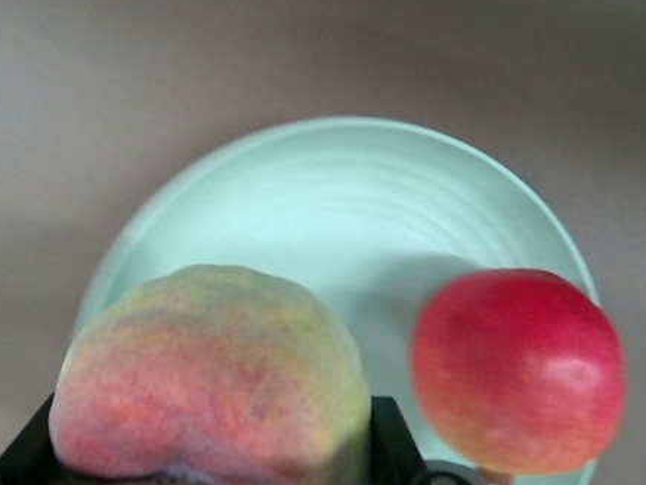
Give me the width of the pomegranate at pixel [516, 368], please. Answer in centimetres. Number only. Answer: 7.7
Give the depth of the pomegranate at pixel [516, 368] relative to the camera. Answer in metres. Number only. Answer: 0.204
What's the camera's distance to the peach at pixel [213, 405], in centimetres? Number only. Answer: 11.9
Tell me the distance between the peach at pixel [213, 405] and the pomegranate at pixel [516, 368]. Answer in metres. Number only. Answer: 0.133
